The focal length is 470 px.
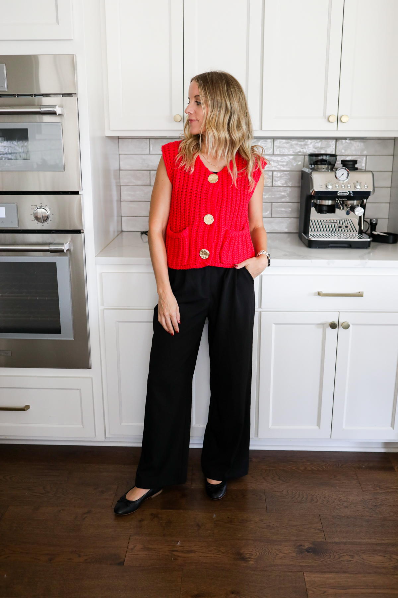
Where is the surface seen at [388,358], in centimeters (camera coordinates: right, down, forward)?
(80, 25, 200)

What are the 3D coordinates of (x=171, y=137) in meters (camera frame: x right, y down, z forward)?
(-0.13, -0.75, 2.21)

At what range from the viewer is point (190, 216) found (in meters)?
1.62

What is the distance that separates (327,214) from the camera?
216 centimetres

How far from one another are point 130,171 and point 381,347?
1.46 m

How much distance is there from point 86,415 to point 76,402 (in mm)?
75

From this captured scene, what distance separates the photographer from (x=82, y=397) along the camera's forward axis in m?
2.07

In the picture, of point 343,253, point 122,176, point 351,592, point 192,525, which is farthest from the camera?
point 122,176

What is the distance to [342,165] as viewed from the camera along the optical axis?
82.0 inches

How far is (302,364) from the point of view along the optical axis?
2.01m

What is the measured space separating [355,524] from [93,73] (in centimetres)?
196

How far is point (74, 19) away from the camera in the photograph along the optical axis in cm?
171

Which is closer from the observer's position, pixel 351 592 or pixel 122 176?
pixel 351 592

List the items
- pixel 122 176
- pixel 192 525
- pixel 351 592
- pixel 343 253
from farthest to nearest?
pixel 122 176, pixel 343 253, pixel 192 525, pixel 351 592

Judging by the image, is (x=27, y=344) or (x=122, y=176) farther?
(x=122, y=176)

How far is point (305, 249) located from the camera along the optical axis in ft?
6.89

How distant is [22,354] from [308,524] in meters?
1.31

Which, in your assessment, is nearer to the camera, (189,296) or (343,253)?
(189,296)

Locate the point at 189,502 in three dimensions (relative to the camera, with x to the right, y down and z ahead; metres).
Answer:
(-0.04, 0.78, 1.83)

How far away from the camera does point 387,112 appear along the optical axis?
2027mm

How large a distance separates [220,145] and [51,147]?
2.18 feet

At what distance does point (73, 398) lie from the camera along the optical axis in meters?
2.07

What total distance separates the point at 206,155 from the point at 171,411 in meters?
0.92
